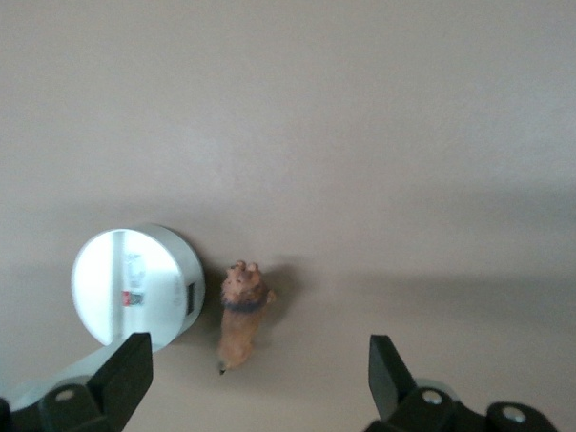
(1) How much distance lies between point <434, 65> and the lion statue at pixel <241, 313>, point to point? Use a full sentence.
Solution: Measured point to point, point <434, 65> and the lion statue at pixel <241, 313> are 24.2 cm apart.
(2) How much distance lies between the white round disc at pixel <133, 284> and point <94, 129>, point to point? Use a full sentence.
Solution: Measured point to point, the white round disc at pixel <133, 284> and point <94, 129> are 15.8 cm apart.
(3) How much distance lies between point <113, 307> and point <132, 219>, point to point? Use a full sentence.
Solution: Measured point to point, point <113, 307> and point <132, 219> are 8.5 cm apart.
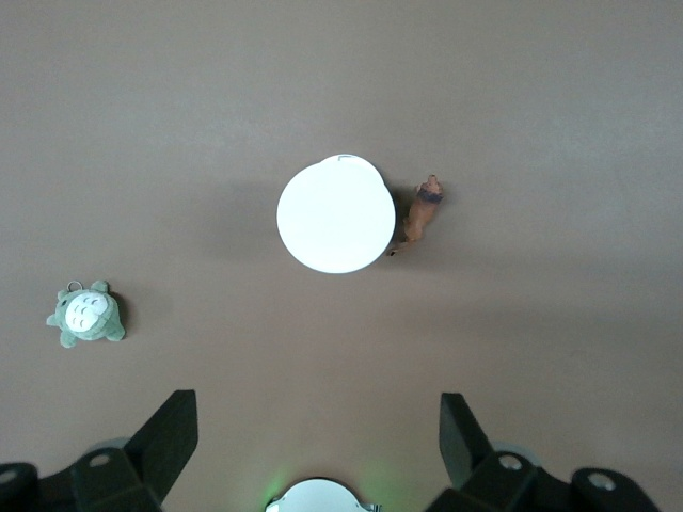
(4) How much distance lies between point <464, 92> and point <530, 426>, point to point? Use a full sentence.
Solution: Measured point to point, point <464, 92> and point <530, 426> are 53.6 cm apart.
(5) How much distance lies between point <194, 57> and the lion at pixel <419, 216>, point to point? Use a full sentence.
Solution: Measured point to point, point <194, 57> and the lion at pixel <419, 216> are 39.5 cm apart.
(6) How much distance lies between point <147, 186> and point <451, 213>, point to point? Use a full sentence.
Solution: Measured point to point, point <147, 186> and point <451, 213> are 46.3 cm apart.
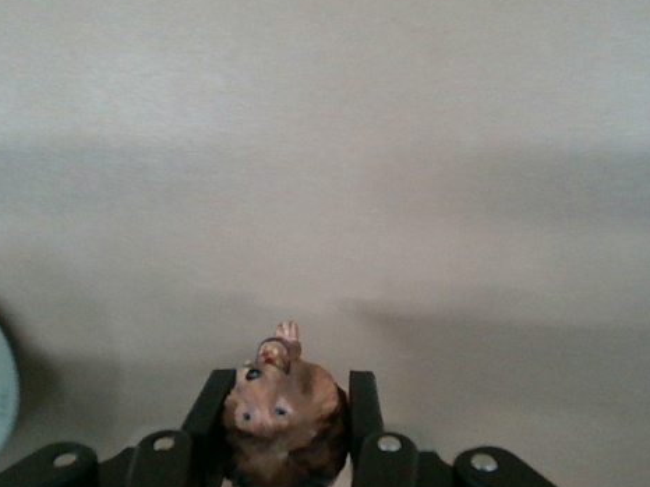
(7) How much distance lies between the reddish-brown lion statue at pixel <282, 420> and point <628, 454>, point to point? Use a full sentence.
Solution: Measured point to point, the reddish-brown lion statue at pixel <282, 420> and point <628, 454> are 18.5 cm apart.
(8) How much distance lies between point <201, 261> and point <201, 292>, point to point? Use a full sentence.
Solution: Measured point to point, point <201, 261> and point <201, 292> are 1.4 cm apart.
(9) How much distance lies between point <512, 385> and point <377, 21>, point to point? Use a full sentence.
Solution: Measured point to point, point <512, 385> and point <377, 21> are 16.3 cm apart.
